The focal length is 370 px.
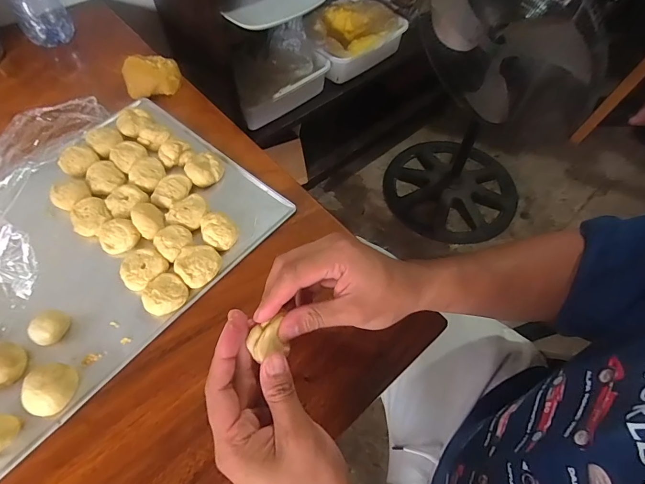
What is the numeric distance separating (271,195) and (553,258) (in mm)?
339

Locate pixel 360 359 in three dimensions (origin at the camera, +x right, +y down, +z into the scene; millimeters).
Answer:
(41, 127, 398)

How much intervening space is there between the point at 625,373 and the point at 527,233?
125.0 cm

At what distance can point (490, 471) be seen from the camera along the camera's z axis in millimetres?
323

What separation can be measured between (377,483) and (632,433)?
2.974ft

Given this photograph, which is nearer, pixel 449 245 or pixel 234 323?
pixel 234 323

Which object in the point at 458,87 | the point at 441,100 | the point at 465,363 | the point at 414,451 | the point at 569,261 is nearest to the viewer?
the point at 569,261

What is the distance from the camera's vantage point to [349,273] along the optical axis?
293 mm

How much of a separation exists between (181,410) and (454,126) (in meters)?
1.647

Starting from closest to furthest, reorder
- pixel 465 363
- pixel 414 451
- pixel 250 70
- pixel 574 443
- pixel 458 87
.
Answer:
pixel 574 443 → pixel 414 451 → pixel 465 363 → pixel 250 70 → pixel 458 87

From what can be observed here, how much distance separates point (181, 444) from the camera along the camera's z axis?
1.132 ft

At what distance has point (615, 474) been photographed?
0.227m

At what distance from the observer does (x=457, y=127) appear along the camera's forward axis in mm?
1670

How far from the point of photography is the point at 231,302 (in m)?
0.418

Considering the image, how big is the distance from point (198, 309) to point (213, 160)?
20.9 centimetres

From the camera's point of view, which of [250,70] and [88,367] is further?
[250,70]

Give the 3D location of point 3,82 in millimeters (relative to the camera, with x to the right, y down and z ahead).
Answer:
(-566, -283, 654)

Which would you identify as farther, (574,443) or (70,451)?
(70,451)

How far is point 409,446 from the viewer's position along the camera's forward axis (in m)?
0.482

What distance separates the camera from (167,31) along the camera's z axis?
2.841 ft

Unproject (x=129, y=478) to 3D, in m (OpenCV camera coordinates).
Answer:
(-0.173, 0.212, 0.330)

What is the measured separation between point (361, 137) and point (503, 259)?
1.105m

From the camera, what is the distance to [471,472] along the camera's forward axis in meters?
0.351
